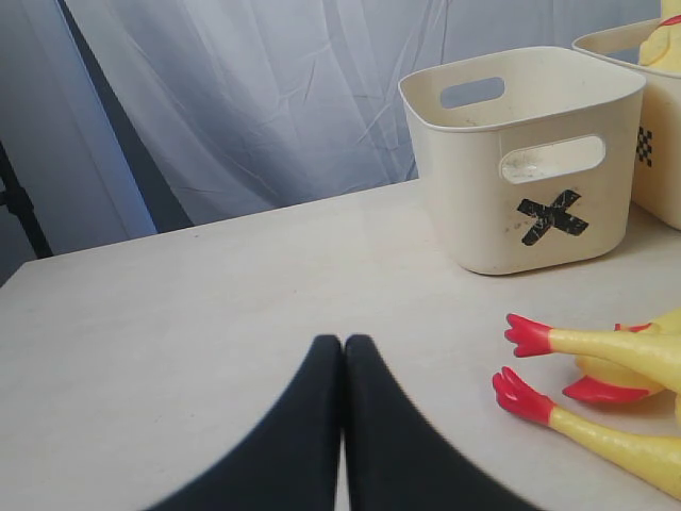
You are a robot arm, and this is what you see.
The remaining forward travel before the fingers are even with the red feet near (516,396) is 0.166 m.
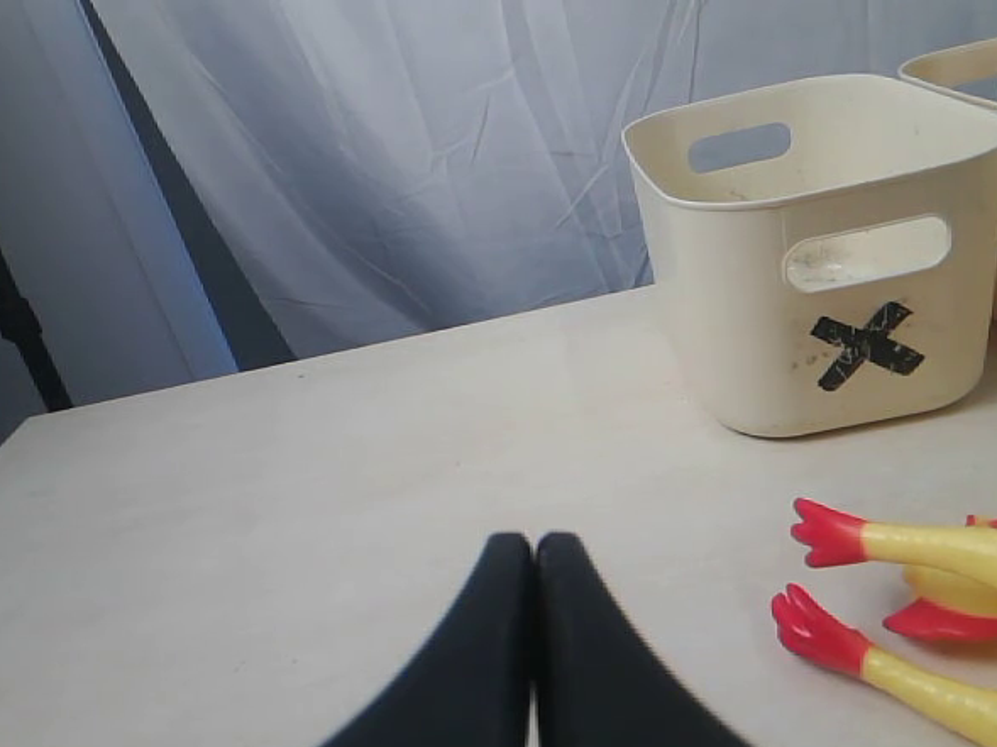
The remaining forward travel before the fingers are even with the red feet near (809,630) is 0.167 m.
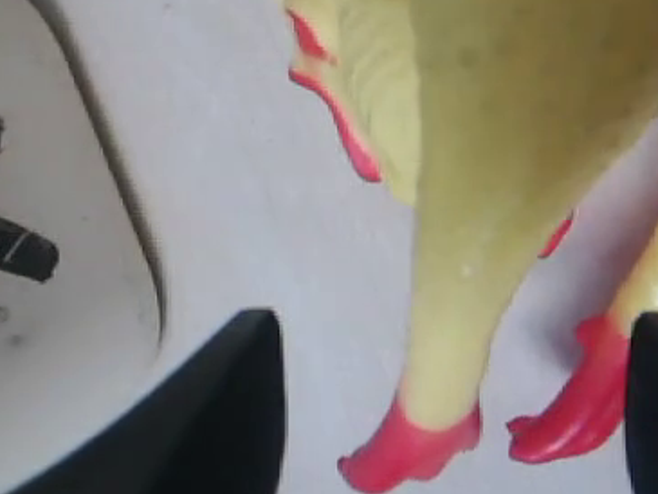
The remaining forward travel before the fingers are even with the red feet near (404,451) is 0.022 m.
